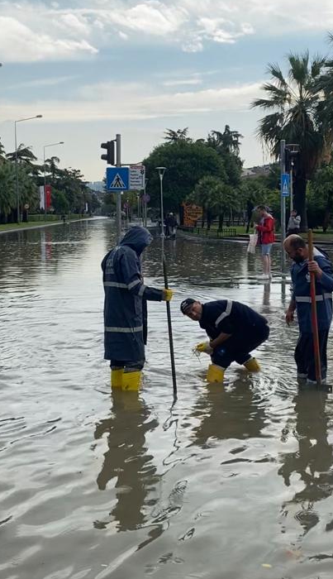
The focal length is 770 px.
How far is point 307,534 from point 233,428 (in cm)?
200

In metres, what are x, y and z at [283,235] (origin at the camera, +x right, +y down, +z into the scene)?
(2.75, -1.28, 18.03)

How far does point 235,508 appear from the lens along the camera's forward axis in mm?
4348

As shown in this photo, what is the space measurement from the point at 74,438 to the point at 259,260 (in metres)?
19.5

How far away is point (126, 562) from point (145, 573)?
148 mm

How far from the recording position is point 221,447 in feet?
18.0

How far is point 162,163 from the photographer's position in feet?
252

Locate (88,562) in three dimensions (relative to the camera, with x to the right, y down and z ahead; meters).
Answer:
(-0.38, 1.31, 3.73)

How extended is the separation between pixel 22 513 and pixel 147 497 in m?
0.72

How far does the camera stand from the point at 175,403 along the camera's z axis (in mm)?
6769

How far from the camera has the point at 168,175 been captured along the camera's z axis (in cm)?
7822

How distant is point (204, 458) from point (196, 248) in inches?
1162

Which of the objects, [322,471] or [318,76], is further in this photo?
[318,76]

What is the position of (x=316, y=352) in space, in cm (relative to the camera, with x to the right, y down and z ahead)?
(136, 57, 696)

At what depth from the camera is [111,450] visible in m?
5.47

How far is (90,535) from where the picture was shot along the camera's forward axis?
4.04 meters

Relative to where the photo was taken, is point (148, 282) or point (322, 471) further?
point (148, 282)

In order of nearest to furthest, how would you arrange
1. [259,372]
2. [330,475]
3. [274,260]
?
[330,475] < [259,372] < [274,260]

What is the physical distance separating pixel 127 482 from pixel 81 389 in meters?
2.52

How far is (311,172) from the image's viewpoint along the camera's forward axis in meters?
40.8

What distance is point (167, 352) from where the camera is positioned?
9169mm

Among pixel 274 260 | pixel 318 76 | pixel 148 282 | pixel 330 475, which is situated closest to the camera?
pixel 330 475

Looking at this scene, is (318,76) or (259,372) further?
(318,76)
